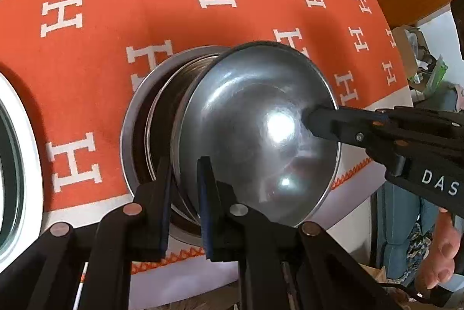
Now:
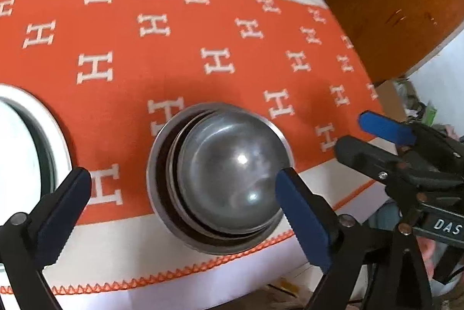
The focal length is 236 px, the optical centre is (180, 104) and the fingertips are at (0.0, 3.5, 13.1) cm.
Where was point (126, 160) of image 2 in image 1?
[102, 126]
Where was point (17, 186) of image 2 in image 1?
out of view
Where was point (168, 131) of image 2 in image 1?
[152, 83]
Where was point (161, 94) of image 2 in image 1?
[143, 38]
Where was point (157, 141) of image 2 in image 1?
[136, 97]
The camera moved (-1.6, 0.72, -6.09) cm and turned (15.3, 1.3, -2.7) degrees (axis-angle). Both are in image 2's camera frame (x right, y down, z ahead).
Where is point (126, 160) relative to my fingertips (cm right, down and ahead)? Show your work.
Match in image 1: (102, 126)
Lens distortion: small
Without the rotation = (102, 126) rotated by (-15.3, -1.3, 2.7) degrees = (88, 189)
Parallax in x = 88 - 126 = -38 px
Pixels from centre = 88 - 180 = -92 px
Depth = (focal length * move right - pixels from centre * move ahead) / parallax = (236 * (-1.6) - (-92) * (-6.09)) / (-38) = (-377.6 - 560.28) / (-38) = -937.88 / (-38) = 24.7 cm
Right of the camera ~ -5.9 cm
Down from the camera ~ 6.0 cm
Offset = (right, down, depth) - fingertips = (-5.9, 6.0, 24.7) - (0.0, 3.5, 13.1) = (-5.9, 2.5, 11.6) cm
Is that point where the fingertips would close? no
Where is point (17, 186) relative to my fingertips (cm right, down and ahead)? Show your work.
Match in image 1: out of view, so can't triangulate
Estimated depth ~ 18.4 cm
Right of the camera ~ -16.2 cm
Down from the camera ~ 8.1 cm
Offset = (right, down, depth) - fingertips = (-16.2, 8.1, 18.4) - (0.0, 3.5, 13.1) = (-16.2, 4.6, 5.3) cm
Is that point where the fingertips would close? no
